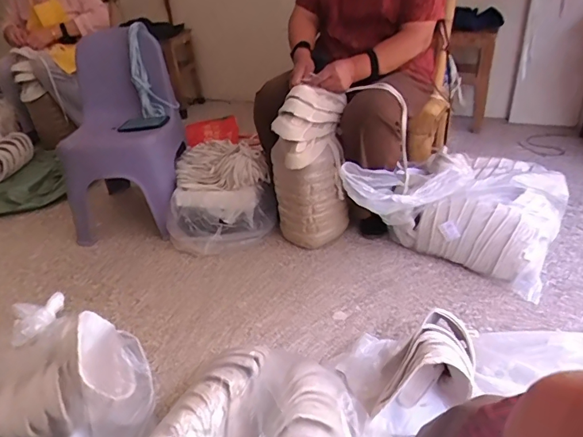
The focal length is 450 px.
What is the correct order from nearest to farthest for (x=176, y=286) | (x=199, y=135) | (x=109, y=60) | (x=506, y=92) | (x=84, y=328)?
(x=84, y=328) < (x=176, y=286) < (x=109, y=60) < (x=506, y=92) < (x=199, y=135)

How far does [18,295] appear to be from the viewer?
1.23 metres

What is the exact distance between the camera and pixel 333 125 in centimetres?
118.1

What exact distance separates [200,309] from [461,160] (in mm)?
825

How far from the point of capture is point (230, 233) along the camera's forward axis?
1.30 meters

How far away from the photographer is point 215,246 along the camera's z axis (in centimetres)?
131.5

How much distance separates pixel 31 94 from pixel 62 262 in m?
0.95

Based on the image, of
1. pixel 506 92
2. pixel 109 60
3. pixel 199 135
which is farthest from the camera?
pixel 199 135

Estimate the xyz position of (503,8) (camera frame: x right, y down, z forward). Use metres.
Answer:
(0.739, -0.731, 1.560)

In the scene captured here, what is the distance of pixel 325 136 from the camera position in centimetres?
117.5

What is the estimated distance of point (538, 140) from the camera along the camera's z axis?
6.235 feet

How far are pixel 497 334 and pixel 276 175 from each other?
0.68 m

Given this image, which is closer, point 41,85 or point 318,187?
point 318,187

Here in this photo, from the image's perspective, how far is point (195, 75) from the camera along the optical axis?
7.884 ft

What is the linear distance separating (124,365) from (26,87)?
1625 millimetres

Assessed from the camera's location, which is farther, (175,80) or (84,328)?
(175,80)

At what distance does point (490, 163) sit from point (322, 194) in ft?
1.76

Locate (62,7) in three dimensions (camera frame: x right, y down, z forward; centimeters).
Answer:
(-97.6, -90.0, 191.6)

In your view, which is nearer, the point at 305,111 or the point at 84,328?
the point at 84,328

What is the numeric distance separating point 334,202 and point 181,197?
0.45 meters

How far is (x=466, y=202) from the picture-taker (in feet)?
3.82

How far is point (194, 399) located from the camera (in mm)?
738

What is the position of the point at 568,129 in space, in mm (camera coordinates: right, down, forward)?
(1156, -373, 1874)
